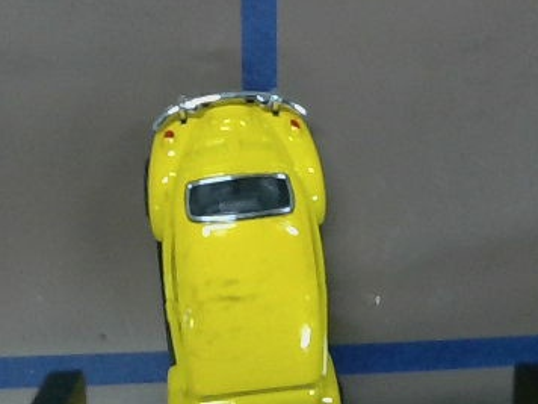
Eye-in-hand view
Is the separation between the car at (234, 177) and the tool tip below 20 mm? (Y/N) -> N.
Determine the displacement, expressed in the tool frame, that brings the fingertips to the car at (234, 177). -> Left: 14 mm, up: 44 mm and forward: 16 mm.
